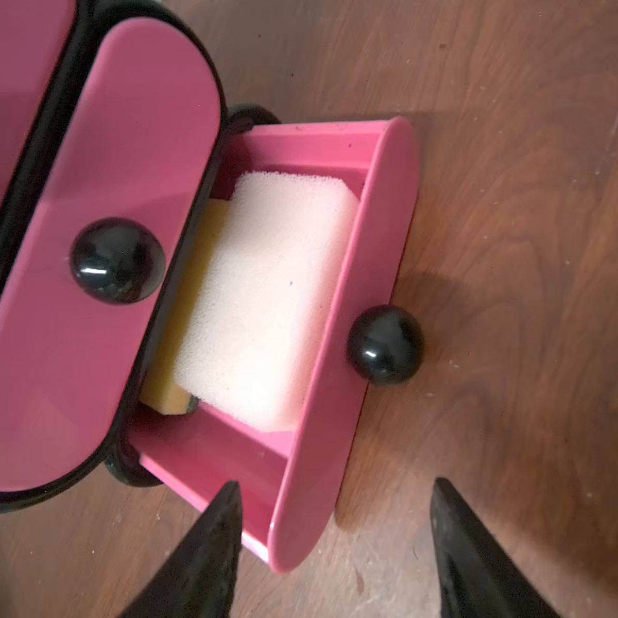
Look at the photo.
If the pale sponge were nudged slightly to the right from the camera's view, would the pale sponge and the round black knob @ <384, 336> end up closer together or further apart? Closer together.
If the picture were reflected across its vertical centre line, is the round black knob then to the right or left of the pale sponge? Left.
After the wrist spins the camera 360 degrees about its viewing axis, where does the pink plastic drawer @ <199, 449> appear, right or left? Left.
